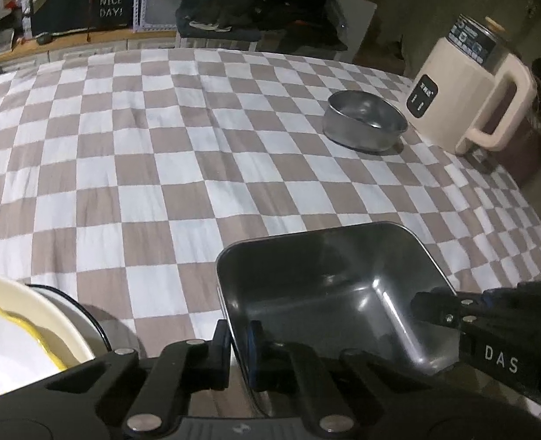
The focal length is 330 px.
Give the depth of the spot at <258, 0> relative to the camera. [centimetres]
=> 150.2 cm
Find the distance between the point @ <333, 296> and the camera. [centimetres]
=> 21.8 cm
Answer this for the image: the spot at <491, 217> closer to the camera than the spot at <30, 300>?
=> no
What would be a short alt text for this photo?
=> Robot gripper over a checkered tabletop with containers
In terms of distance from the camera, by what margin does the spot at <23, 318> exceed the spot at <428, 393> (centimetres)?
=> 6.3 cm
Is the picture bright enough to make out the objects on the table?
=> Yes, it's lit well enough
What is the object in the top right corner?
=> A cream-coloured jug or pitcher with a handle
